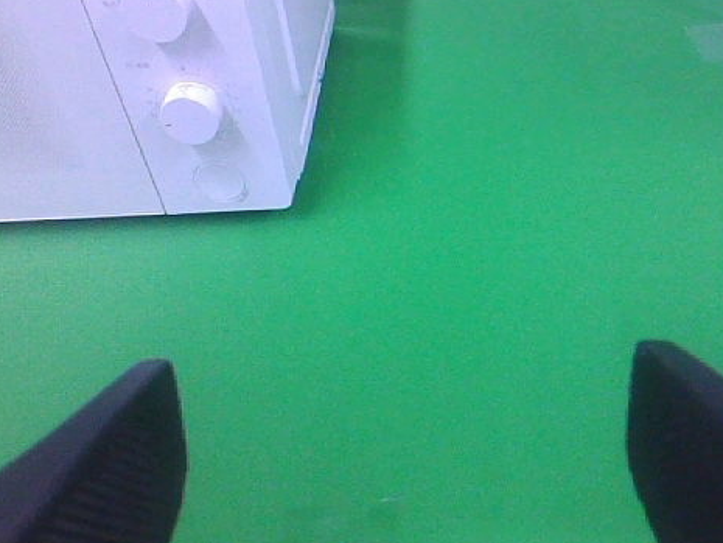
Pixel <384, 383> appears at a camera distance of 45.2 cm.
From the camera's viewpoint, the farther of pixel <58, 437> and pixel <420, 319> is pixel <420, 319>.
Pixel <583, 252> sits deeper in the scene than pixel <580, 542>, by 12.6 cm.
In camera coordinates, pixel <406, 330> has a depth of 47.6 cm.
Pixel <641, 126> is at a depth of 59.4 cm.
